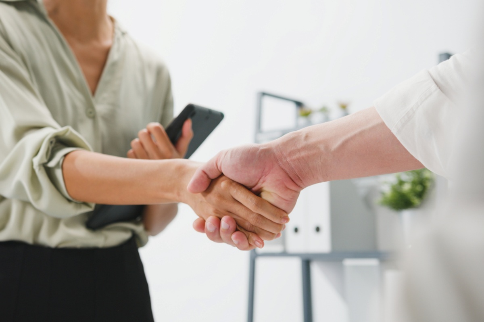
Prompt: Can you tell how far pixel (146, 170) is from the camera?
1. 1.31m
2. 0.71m
3. 2.42m
Response: 1.

Prompt: What's the z-distance of the white binder at pixel (319, 218) from the camera?
1. 4.93m
2. 2.46m
Response: 2.

Prompt: Report the depth value at pixel (13, 164).
1. 2.47m
2. 1.76m
3. 1.25m
Response: 3.

Prompt: What is the depth value of pixel (469, 268)?
1. 1.29m
2. 0.33m
3. 0.65m
Response: 3.

Prompt: Could you estimate how far pixel (302, 9) is from the camera?
1. 3.24m
2. 6.39m
3. 12.57m
Response: 1.

